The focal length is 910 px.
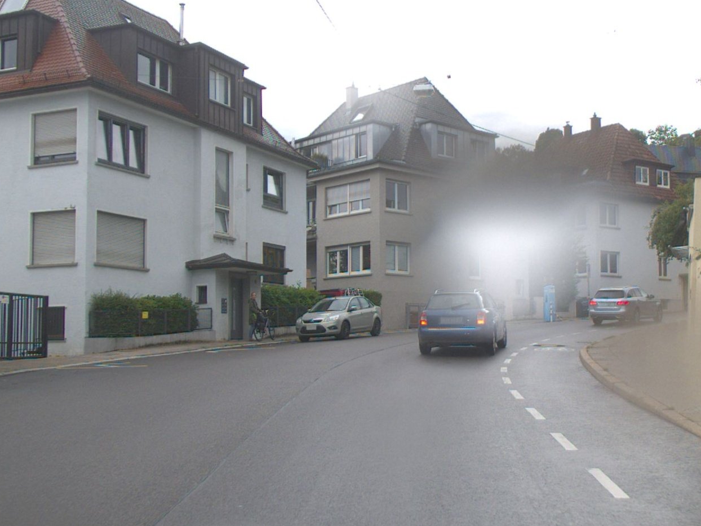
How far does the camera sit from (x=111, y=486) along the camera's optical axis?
715 centimetres

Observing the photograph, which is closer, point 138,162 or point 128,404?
point 128,404

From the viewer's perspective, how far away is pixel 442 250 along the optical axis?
48248 mm

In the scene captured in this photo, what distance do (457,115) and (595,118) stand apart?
1659 cm

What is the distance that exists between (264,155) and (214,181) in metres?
4.24

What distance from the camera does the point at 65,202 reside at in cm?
2887

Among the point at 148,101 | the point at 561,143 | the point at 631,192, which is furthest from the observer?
the point at 561,143

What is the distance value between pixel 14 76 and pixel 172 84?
5498 mm

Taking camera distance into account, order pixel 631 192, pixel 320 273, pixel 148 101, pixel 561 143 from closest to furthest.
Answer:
pixel 148 101 → pixel 320 273 → pixel 631 192 → pixel 561 143

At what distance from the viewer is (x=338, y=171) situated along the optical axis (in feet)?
156

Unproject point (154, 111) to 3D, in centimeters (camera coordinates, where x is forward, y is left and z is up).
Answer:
(3114, 655, 484)

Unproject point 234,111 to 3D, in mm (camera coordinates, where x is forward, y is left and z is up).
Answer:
(35526, 4438, 5542)

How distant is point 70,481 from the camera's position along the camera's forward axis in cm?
730

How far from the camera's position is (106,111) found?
2937cm

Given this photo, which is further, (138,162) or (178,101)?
(178,101)

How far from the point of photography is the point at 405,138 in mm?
48752

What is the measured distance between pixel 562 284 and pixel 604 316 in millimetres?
19153

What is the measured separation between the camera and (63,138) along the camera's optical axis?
29.3 meters

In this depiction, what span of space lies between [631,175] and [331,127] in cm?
2054

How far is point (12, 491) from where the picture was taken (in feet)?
23.1

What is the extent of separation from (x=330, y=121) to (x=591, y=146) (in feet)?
64.2

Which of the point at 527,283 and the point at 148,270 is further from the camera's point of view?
the point at 527,283

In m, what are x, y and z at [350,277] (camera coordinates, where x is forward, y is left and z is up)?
(46.97, 0.01, -0.69)
